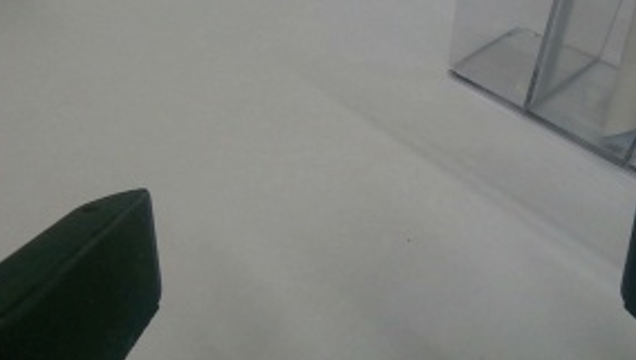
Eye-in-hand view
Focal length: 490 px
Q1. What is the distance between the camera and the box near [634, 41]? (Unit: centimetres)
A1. Somewhere near 14.2 centimetres.

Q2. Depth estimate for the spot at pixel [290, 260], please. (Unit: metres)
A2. Approximately 0.150 metres.

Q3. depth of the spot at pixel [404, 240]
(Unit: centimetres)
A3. Close to 15.2 centimetres.

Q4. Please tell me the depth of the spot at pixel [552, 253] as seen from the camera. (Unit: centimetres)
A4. Roughly 14.5 centimetres.

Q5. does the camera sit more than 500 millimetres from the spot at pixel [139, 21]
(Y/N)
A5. N

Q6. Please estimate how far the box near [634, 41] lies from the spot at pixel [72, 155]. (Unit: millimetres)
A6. Best guess: 198 millimetres.

